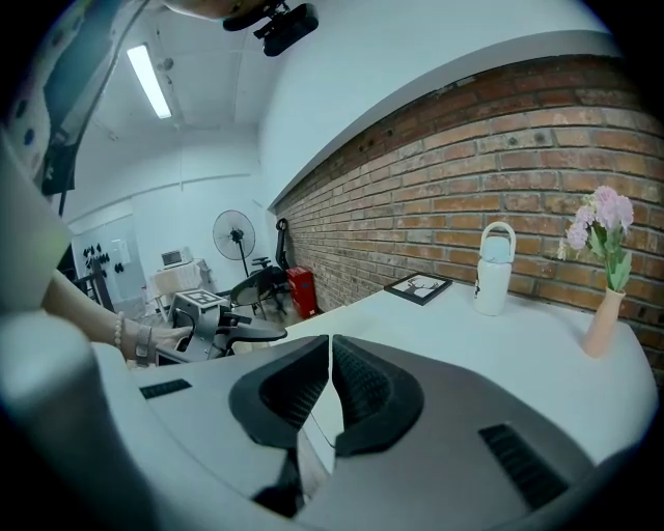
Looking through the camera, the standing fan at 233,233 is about 86.6 inches away.
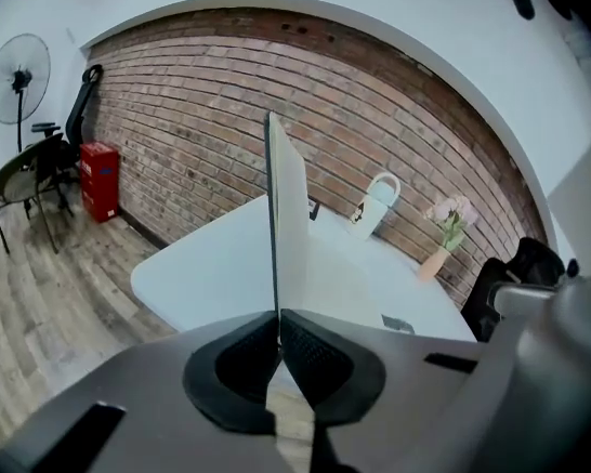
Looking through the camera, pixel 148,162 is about 26.6 inches away.
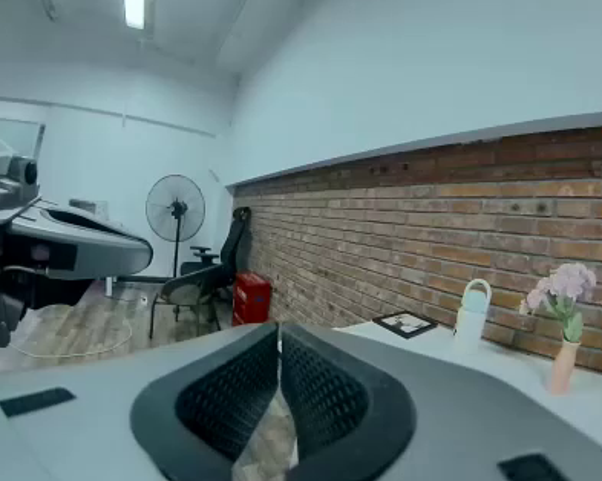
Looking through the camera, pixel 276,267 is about 74.2 inches away.
